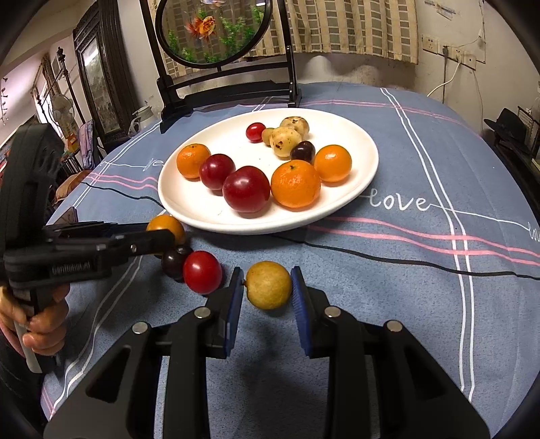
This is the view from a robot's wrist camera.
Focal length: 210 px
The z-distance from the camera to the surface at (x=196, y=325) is 6.9 centimetres.
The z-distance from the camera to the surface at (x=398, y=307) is 11.4 centimetres.
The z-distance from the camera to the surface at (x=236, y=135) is 30.3 centimetres.
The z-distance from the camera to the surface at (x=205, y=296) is 15.0 centimetres.
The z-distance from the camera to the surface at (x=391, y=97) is 35.3 centimetres.
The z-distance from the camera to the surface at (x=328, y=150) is 18.3 centimetres.
